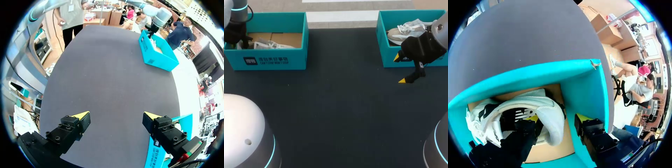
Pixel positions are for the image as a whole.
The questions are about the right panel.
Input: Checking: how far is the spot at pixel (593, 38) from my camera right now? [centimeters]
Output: It's 24.3 cm away.
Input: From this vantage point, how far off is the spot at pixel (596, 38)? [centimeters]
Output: The spot at pixel (596, 38) sits about 25.0 cm away.
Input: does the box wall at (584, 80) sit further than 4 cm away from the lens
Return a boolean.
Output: true
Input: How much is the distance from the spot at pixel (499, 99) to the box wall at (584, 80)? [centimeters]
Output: ~19.9 cm
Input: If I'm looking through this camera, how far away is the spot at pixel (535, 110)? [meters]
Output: 0.079 m from the camera.
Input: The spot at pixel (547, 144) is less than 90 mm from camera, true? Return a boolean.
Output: false
